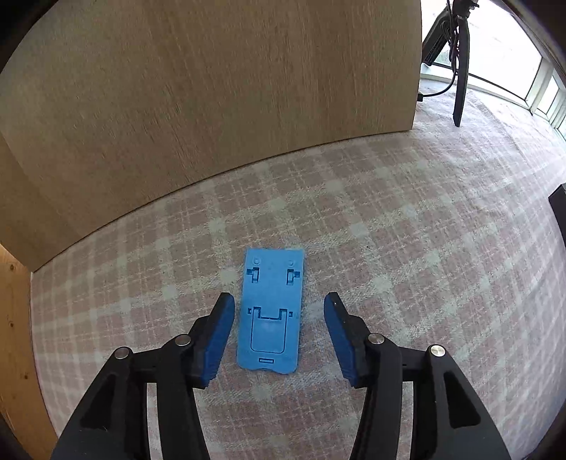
point column 224, row 223 vs point column 380, row 305 nearer - point column 380, row 305
point column 168, row 360 depth estimate - 6.3 cm
point column 227, row 391 observed depth - 11.0 cm
point column 345, row 82 depth value - 13.1 cm
direct distance point column 380, row 305–point column 227, row 391 - 11.0 cm
point column 349, row 233 distance from viewpoint - 14.3 cm
